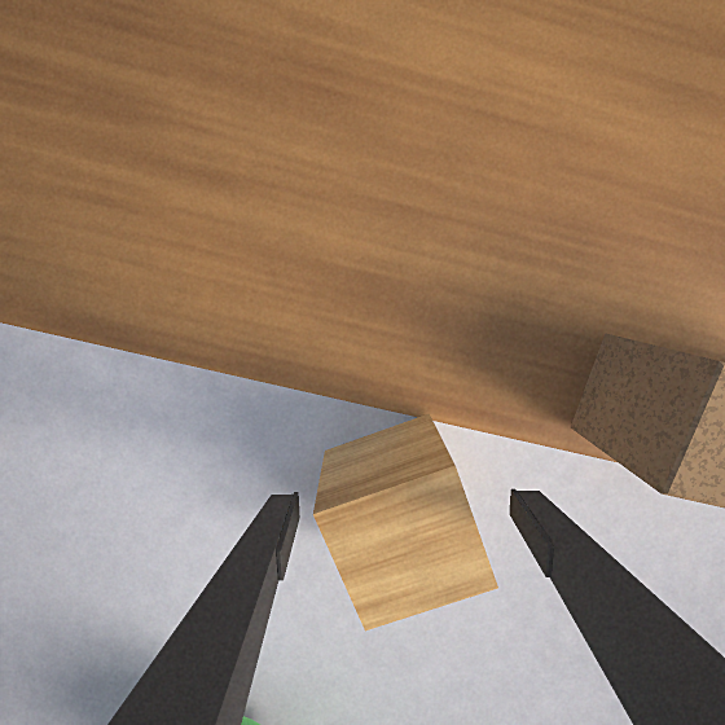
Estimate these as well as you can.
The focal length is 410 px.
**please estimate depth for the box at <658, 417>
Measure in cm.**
10.7 cm.

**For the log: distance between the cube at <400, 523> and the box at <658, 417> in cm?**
7.3 cm.

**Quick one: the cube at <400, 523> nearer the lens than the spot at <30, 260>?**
Yes.

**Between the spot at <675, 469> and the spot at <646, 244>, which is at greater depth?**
The spot at <646, 244>.

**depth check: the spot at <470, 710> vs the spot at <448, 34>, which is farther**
The spot at <470, 710>.

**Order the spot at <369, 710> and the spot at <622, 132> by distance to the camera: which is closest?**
The spot at <622, 132>.

